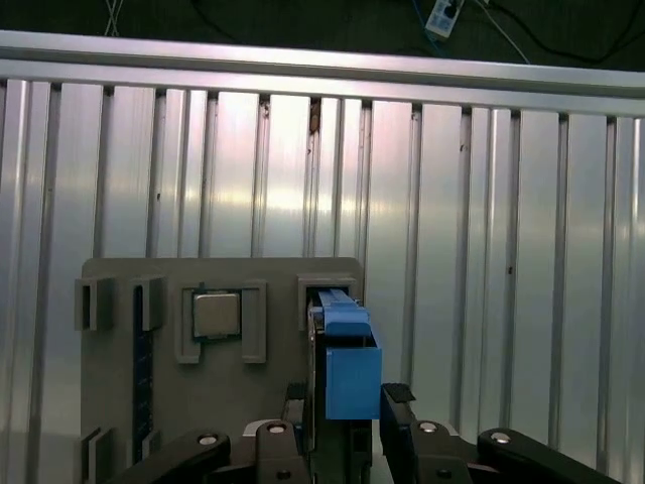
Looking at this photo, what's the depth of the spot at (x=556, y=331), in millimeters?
318 millimeters
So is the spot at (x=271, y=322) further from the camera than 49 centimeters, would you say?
No
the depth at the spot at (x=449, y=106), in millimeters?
316 millimeters
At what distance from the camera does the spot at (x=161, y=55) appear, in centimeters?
30.7 centimeters
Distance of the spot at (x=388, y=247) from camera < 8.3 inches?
No
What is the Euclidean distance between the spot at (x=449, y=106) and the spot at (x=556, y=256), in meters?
0.148 meters
